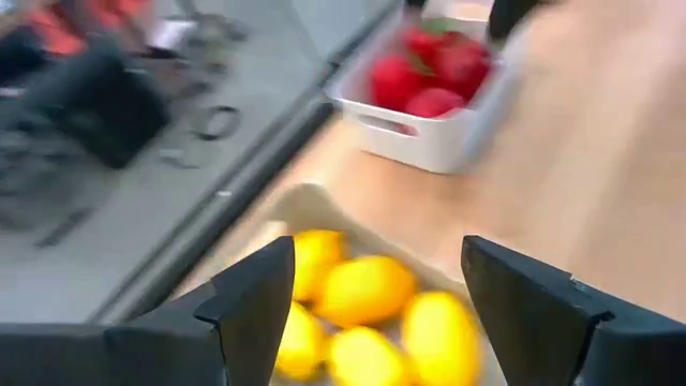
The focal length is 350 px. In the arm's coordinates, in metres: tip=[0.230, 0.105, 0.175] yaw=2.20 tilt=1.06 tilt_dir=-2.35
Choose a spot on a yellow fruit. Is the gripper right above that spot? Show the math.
Yellow fruit: at (442, 338)
Where the gripper would land: (425, 366)
Error right in the image ≈ 0.013 m
Error up in the image ≈ 0.015 m
Image right, in the arm's axes = (cos(yaw), sin(yaw)) = (cos(2.20), sin(2.20)) = (-0.589, 0.808)
Image up, in the arm's axes = (-sin(yaw), cos(yaw)) = (-0.808, -0.589)
Move = error right · image right + error up · image up = 0.013 · (-0.589, 0.808) + 0.015 · (-0.808, -0.589) = (-0.020, 0.002) m
Target = tip + move = (0.230, 0.105) + (-0.020, 0.002) = (0.210, 0.107) m
Distance to move = √((-0.020)² + 0.002²) = 0.02010 m
Lined up (within 0.02 m)? 0.02010 ≥ 0.02, so no
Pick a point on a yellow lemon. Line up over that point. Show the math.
Yellow lemon: at (368, 364)
Where the gripper would land: (425, 366)
Error right in the image ≈ -0.037 m
Error up in the image ≈ 0.005 m
Image right, in the arm's axes = (cos(yaw), sin(yaw)) = (cos(2.20), sin(2.20)) = (-0.589, 0.808)
Image up, in the arm's axes = (-sin(yaw), cos(yaw)) = (-0.808, -0.589)
Move = error right · image right + error up · image up = -0.037 · (-0.589, 0.808) + 0.005 · (-0.808, -0.589) = (0.018, -0.033) m
Target = tip + move = (0.230, 0.105) + (0.018, -0.033) = (0.248, 0.072) m
Distance to move = √(0.018² + (-0.033)²) = 0.038 m
Lined up to begin with (within 0.02 m)? 0.038 ≥ 0.02, so no
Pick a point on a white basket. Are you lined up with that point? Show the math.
White basket: at (444, 144)
Where the gripper would land: (425, 366)
Error right in the image ≈ 0.043 m
Error up in the image ≈ 0.180 m
Image right, in the arm's axes = (cos(yaw), sin(yaw)) = (cos(2.20), sin(2.20)) = (-0.589, 0.808)
Image up, in the arm's axes = (-sin(yaw), cos(yaw)) = (-0.808, -0.589)
Move = error right · image right + error up · image up = 0.043 · (-0.589, 0.808) + 0.180 · (-0.808, -0.589) = (-0.171, -0.071) m
Target = tip + move = (0.230, 0.105) + (-0.171, -0.071) = (0.059, 0.034) m
Distance to move = √((-0.171)² + (-0.071)²) = 0.185 m
Lined up (within 0.02 m)? 0.185 ≥ 0.02, so no
